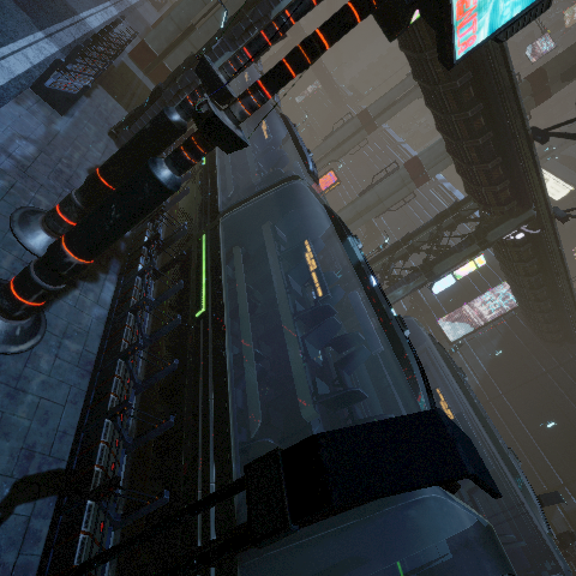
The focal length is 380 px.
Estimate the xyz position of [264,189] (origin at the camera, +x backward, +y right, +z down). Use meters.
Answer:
(-11.18, -0.67, -2.94)

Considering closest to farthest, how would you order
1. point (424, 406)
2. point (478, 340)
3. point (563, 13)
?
point (424, 406) < point (478, 340) < point (563, 13)

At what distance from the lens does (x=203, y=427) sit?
6923 millimetres

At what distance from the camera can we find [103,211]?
5429mm

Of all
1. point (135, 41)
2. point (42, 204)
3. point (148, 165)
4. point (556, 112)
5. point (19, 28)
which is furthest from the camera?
point (556, 112)

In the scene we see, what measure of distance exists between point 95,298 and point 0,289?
93.6 inches

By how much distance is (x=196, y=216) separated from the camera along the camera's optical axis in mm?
12658

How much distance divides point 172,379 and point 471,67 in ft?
45.7

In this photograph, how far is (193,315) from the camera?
30.4 ft

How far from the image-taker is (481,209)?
63.4 ft

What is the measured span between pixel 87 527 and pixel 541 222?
69.5 feet

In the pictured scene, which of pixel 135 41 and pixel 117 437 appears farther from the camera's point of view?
pixel 135 41

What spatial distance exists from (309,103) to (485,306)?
6202 cm

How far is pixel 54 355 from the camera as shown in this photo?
6.97 metres

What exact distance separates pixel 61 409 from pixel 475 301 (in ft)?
104

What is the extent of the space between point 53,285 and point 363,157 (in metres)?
52.9

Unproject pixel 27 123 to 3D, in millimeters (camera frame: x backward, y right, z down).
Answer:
(-9843, -6703, -4271)

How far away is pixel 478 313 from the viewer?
31.0 m

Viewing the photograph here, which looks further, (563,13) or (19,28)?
(563,13)

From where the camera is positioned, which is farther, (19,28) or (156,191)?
(19,28)

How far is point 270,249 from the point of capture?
923cm

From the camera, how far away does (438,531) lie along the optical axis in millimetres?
5605

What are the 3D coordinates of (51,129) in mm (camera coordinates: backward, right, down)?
(-10559, -6533, -4419)
